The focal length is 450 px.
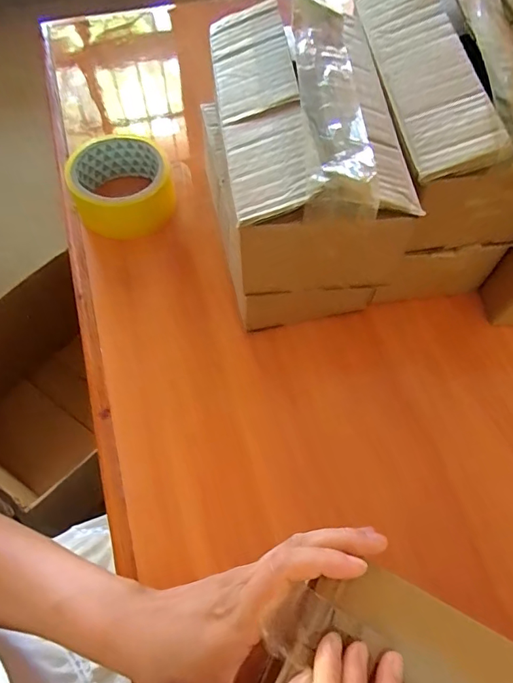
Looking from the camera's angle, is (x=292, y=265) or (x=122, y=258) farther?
(x=122, y=258)

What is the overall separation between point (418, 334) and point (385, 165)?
0.523 ft

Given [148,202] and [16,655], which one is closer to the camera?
[16,655]

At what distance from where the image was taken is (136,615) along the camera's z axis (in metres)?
0.252

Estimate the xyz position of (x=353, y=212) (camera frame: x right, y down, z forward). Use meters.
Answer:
(0.057, -0.074, 0.273)

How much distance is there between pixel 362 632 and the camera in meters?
0.233

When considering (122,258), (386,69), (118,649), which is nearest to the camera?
(118,649)

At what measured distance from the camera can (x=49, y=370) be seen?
1.162 meters

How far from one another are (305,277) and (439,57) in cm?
18.4

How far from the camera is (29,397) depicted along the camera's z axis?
1151 mm

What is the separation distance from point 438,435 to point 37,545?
1.057 ft

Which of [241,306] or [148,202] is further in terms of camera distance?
[148,202]

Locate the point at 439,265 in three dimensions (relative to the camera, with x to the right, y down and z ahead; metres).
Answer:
(0.150, -0.061, 0.378)

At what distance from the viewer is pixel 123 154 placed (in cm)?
47.3

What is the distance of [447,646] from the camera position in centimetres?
23.1

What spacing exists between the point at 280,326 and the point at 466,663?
0.275 metres

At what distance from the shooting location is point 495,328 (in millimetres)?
412

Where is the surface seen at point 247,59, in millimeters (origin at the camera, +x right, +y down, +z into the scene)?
(-6, -199, 344)

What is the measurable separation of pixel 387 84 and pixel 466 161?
3.75 inches

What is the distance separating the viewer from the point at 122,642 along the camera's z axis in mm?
243

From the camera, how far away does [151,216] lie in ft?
1.456

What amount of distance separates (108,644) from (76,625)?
2.4cm

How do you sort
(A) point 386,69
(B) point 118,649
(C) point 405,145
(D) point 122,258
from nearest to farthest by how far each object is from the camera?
(B) point 118,649, (C) point 405,145, (A) point 386,69, (D) point 122,258
